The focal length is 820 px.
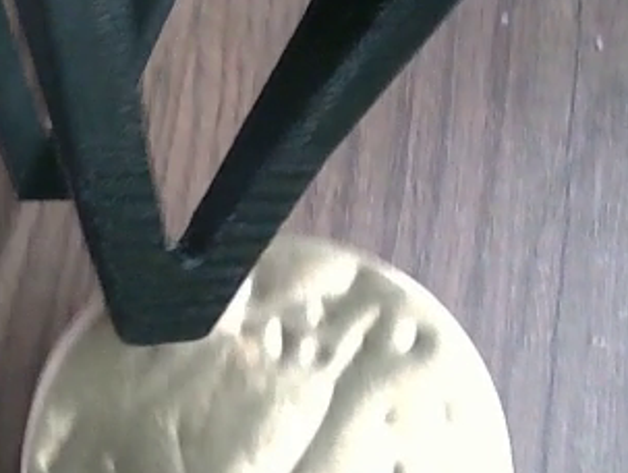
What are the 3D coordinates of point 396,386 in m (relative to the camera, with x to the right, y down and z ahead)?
(0.014, 0.025, 0.140)

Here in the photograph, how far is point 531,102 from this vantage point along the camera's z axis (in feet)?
0.770

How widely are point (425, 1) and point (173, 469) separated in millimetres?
81

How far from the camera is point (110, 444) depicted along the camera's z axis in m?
0.130

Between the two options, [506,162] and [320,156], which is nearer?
[320,156]

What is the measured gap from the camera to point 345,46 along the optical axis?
0.106 m

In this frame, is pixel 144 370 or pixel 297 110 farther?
pixel 144 370

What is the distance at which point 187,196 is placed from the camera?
21.1 cm

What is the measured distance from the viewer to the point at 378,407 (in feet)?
0.454

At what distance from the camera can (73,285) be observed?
0.660 ft

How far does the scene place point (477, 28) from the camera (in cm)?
23.7

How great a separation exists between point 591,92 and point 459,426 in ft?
0.432

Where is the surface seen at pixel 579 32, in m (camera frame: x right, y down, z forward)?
(0.074, -0.058, 0.242)

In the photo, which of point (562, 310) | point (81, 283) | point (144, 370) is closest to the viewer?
point (144, 370)

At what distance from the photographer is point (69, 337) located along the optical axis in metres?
0.136

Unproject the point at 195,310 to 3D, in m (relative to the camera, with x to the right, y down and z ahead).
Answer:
(-0.018, 0.011, 0.120)

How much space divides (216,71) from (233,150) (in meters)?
0.111

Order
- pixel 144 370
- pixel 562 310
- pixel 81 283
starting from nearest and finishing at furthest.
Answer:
pixel 144 370, pixel 81 283, pixel 562 310

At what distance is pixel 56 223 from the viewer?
0.204 meters

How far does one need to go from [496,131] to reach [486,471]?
113 mm

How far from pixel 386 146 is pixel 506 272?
46mm

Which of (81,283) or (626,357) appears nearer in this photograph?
(81,283)
